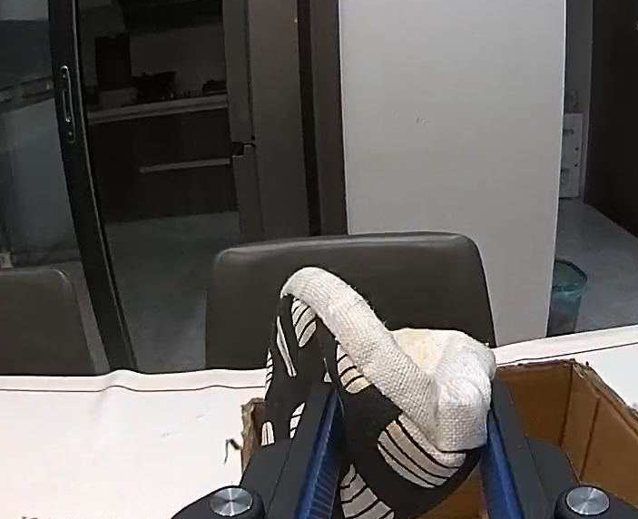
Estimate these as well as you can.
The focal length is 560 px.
- Distance, the spot at (568, 168) to the open cardboard box at (605, 438)? Answer in m.
- 3.47 metres
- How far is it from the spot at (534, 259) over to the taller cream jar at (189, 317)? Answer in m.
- no taller cream jar visible
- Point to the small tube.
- small tube not visible
- Next: the spot at (287, 243) or the black-and-white patterned oven mitt at (387, 411), which is closer to the camera?
- the black-and-white patterned oven mitt at (387, 411)
- How far is the spot at (577, 440) to the spot at (505, 35)? Answer in m.
- 1.18 metres
